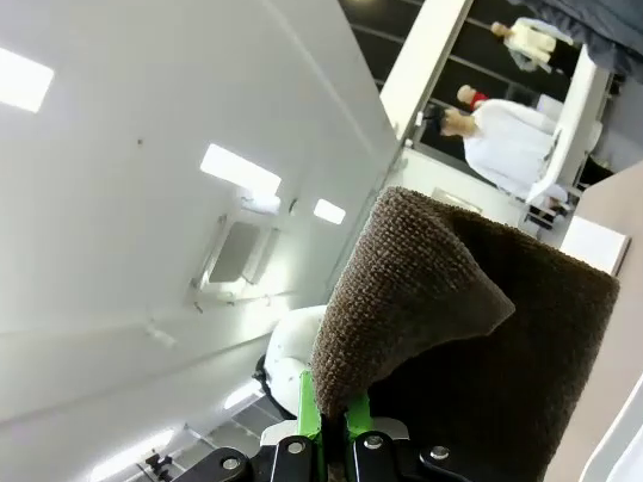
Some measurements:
When the spot at pixel (214, 255) and the spot at pixel (507, 453) are compared by camera distance, the farther is the spot at pixel (214, 255).
For the spot at pixel (25, 433) versus the cloth seen at (473, 350), the deeper object is the spot at pixel (25, 433).
In this image, the depth of the spot at pixel (220, 230) is roughly 2.93 metres.
The spot at pixel (567, 185) sits 1.58 metres from the camera.
The distance between the lens and the spot at pixel (285, 125) is 3.14 metres.
The spot at pixel (276, 48) lies at roughly 2.58 metres from the camera.
The cloth seen at (473, 350) and the spot at pixel (507, 453) are 0.05 metres apart.
The real-world distance between the spot at pixel (276, 48) and the spot at pixel (567, 185) is approximately 1.91 metres.
